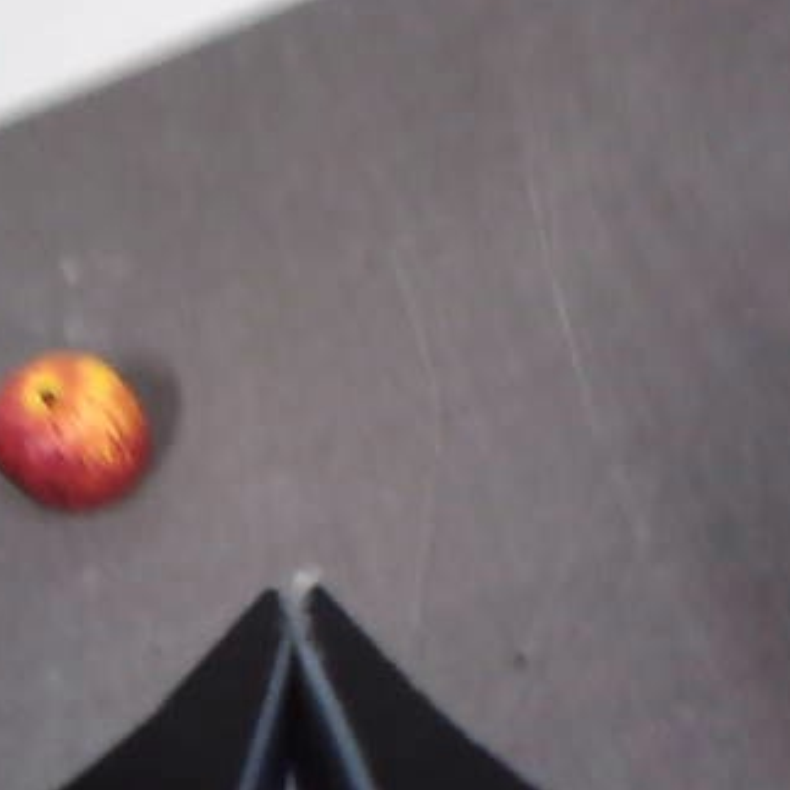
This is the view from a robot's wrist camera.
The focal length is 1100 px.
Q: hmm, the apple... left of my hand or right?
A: I'm going with left.
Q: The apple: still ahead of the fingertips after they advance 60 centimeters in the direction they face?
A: No.
